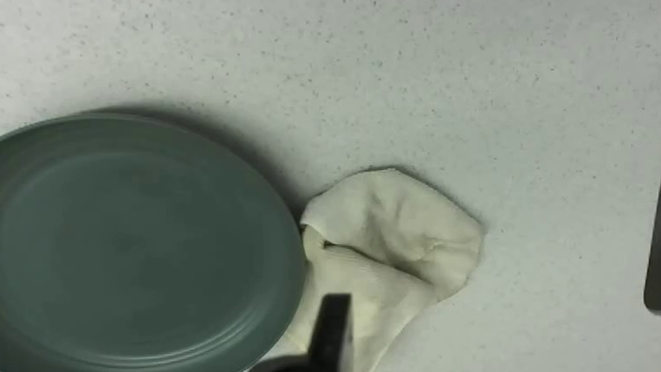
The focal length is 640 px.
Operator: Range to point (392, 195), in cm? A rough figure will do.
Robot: 48
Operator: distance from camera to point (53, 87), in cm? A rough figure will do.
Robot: 43
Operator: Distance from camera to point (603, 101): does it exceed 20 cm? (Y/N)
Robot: Y
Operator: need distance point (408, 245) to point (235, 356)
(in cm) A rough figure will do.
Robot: 17
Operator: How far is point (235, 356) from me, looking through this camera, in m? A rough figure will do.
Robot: 0.52
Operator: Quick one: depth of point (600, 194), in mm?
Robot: 528
